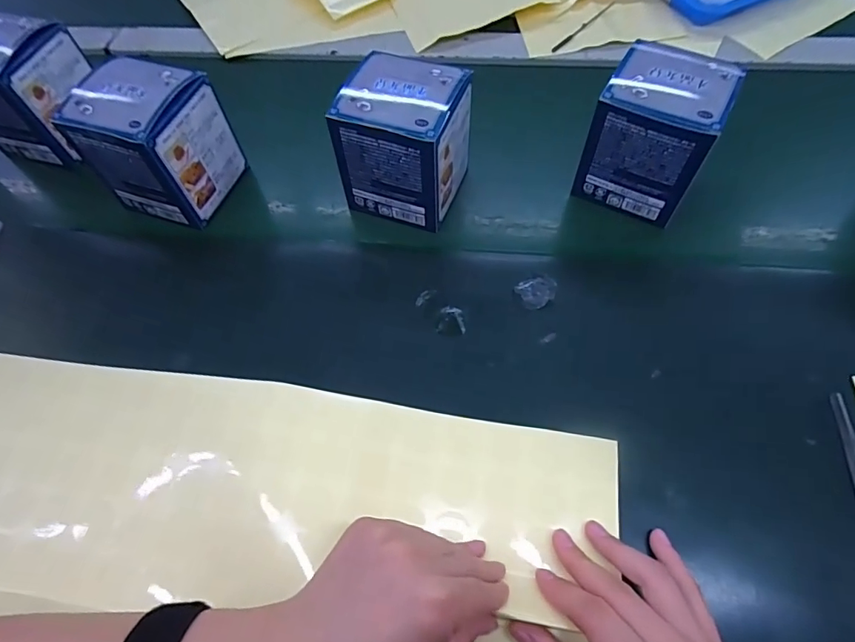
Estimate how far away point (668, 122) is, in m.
0.327
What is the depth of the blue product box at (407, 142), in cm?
37.2
